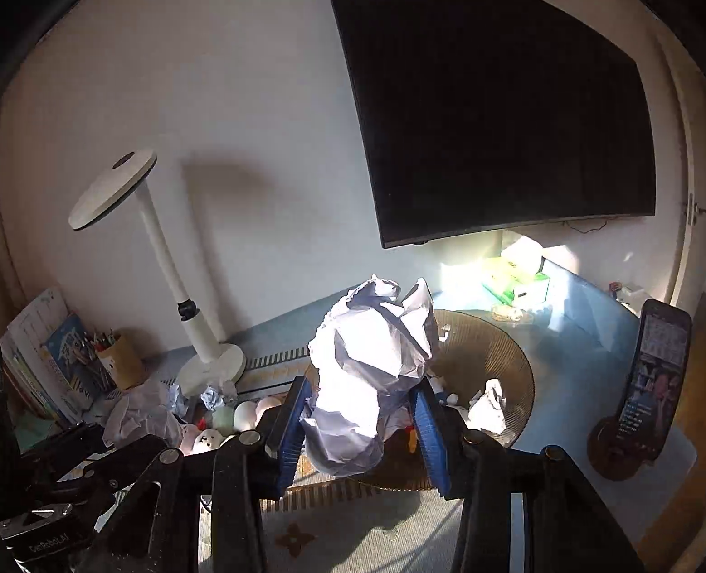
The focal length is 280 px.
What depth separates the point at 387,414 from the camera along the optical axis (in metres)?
0.098

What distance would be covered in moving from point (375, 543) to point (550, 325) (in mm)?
440

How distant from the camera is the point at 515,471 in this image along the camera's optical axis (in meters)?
0.057

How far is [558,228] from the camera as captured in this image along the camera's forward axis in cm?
55.0

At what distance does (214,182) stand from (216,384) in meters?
0.353

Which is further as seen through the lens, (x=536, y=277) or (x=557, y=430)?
(x=536, y=277)

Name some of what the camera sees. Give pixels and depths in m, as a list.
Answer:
- ribbed amber bowl (500, 353): 0.307 m

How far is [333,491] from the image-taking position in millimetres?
242

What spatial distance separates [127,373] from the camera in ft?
1.450

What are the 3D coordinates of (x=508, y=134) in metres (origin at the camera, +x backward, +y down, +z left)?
(-0.362, -0.261, -0.254)

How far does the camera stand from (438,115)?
34.3 cm

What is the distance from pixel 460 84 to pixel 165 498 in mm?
508

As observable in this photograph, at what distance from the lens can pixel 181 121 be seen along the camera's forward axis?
367 millimetres

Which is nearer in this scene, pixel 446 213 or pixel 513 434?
pixel 513 434

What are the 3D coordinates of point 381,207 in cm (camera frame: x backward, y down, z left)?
(-39.6, -11.5, -4.0)

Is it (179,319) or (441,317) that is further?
(179,319)

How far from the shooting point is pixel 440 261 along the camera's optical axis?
556mm

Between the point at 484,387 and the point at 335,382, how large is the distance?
11.31 inches
